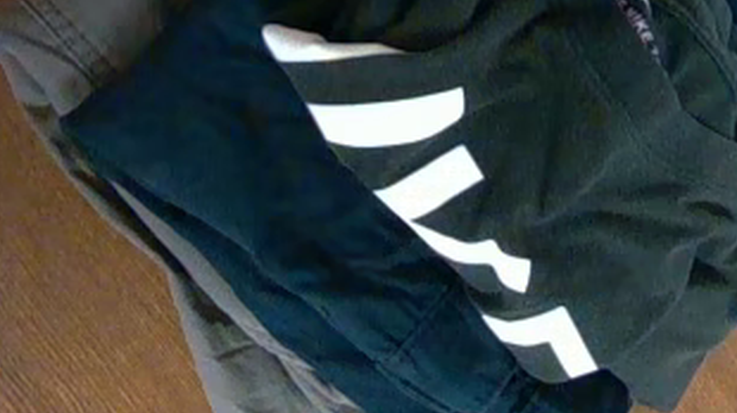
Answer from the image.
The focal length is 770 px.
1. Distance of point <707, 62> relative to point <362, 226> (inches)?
5.8
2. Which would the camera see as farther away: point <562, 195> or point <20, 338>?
point <20, 338>
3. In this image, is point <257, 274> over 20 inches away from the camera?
no
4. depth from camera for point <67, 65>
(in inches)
12.7
